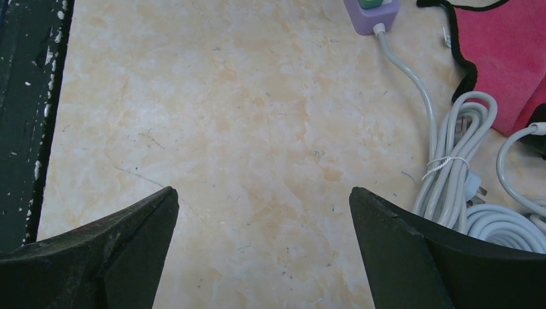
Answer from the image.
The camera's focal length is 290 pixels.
Estimate the real-world distance between point (x=70, y=277) and point (x=268, y=219). [mm] Digits only. -> 216
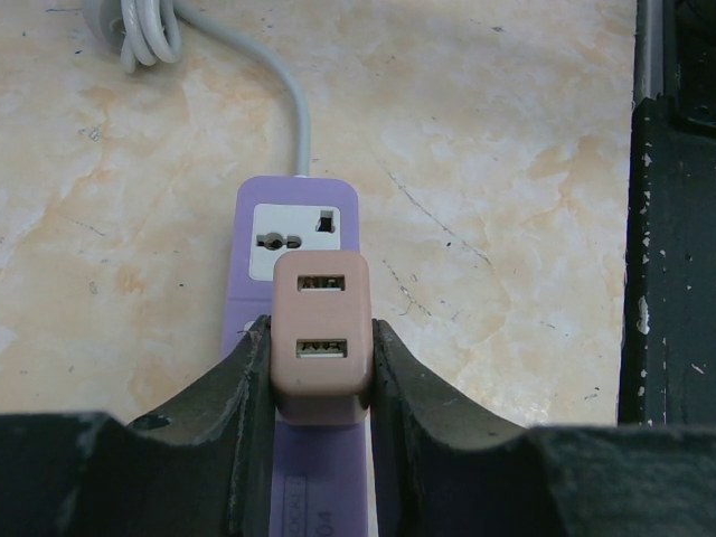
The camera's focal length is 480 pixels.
Estimate the real-world distance between point (x=592, y=388) and point (x=389, y=473). [mm] Digits only. -> 150
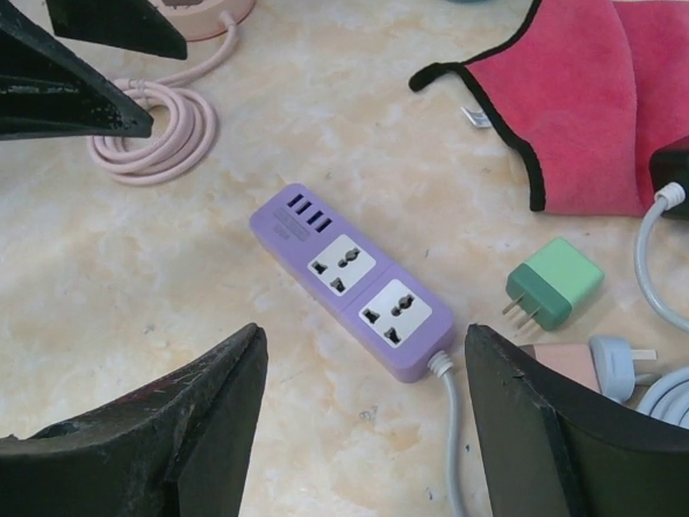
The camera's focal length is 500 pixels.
Estimate the real-world distance between point (x=617, y=374) and point (x=256, y=352). [mm] Digits only. -> 214
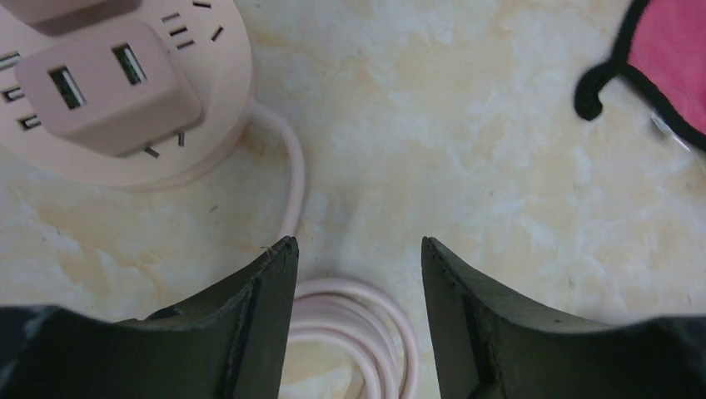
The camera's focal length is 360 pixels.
Estimate the real-world distance between point (x=394, y=153) and point (x=47, y=229). [mm] Digits only. -> 174
